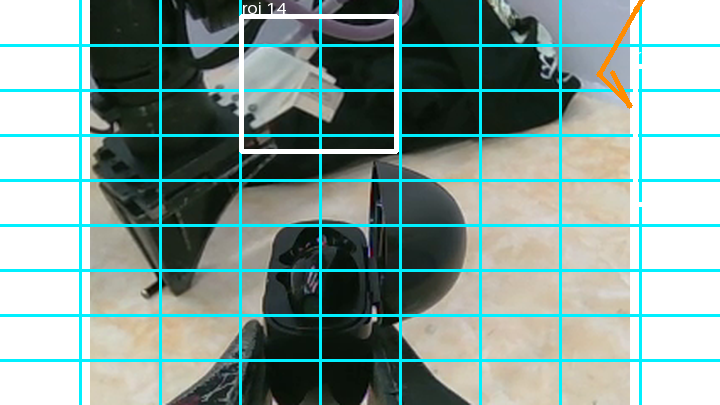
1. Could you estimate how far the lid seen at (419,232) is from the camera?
119 mm
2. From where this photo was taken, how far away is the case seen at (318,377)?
118 mm
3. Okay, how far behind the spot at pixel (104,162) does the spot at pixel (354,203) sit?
130 mm
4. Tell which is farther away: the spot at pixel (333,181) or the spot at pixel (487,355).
The spot at pixel (333,181)
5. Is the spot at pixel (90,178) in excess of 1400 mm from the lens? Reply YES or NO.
NO
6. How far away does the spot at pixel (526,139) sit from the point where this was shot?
614 mm
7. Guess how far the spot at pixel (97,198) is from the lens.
552 mm
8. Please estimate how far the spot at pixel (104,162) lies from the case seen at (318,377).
326 mm
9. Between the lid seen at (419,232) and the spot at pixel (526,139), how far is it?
519 mm
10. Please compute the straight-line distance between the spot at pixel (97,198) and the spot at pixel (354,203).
217 mm
